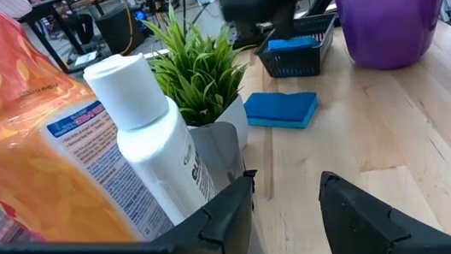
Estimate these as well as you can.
Of the white bottle and the black slatted basket at (x=287, y=63), the object farther from the gripper's fingertips is the black slatted basket.
With respect to the blue sponge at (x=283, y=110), the round cap at (x=120, y=78) is positioned to the left in the frame.
the depth move for the white bottle to reach the blue sponge, relative to the camera, is farther
